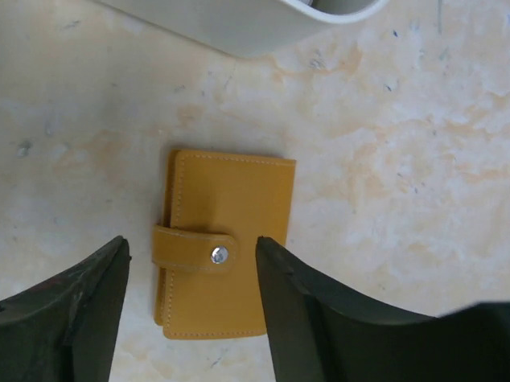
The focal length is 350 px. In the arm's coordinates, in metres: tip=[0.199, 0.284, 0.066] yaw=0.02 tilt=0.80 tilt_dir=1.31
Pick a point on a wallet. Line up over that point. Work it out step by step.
Wallet: at (228, 189)
Going straight down, the gripper lands at: (178, 227)
Gap right in the image ≈ 0.027 m
Gap up in the image ≈ 0.019 m
Image right, in the arm's axes = (cos(yaw), sin(yaw)) = (cos(0.02), sin(0.02)) = (1.000, 0.020)
Image up, in the arm's axes = (-sin(yaw), cos(yaw)) = (-0.020, 1.000)
Move = gap right * image right + gap up * image up = 0.027 * (1.000, 0.020) + 0.019 * (-0.020, 1.000) = (0.027, 0.020) m
Target = tip + move = (0.199, 0.284) + (0.027, 0.020) = (0.226, 0.304) m
Distance to move = sqrt(0.027^2 + 0.020^2) = 0.034 m
Lined up to begin with (within 0.02 m)? 0.034 >= 0.02, so no
